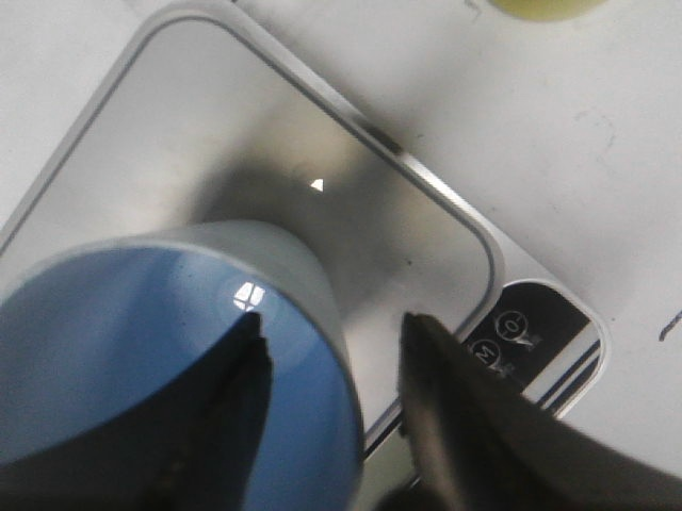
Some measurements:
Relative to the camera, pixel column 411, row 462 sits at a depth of 20 centimetres.
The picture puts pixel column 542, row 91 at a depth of 20 centimetres.
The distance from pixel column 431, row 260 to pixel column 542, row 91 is 8 centimetres.
